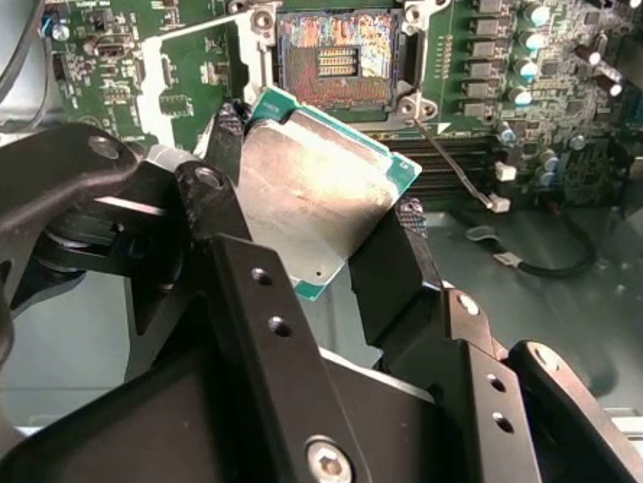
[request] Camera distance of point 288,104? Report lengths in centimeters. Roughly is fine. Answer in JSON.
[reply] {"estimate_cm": 14}
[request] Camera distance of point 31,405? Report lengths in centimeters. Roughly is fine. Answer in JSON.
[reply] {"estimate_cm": 22}
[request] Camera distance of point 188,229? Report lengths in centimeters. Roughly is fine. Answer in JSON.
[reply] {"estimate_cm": 10}
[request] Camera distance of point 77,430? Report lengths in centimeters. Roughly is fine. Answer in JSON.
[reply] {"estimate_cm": 6}
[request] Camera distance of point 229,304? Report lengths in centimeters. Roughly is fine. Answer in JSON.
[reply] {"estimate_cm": 8}
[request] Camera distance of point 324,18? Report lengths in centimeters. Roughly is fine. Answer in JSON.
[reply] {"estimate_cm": 27}
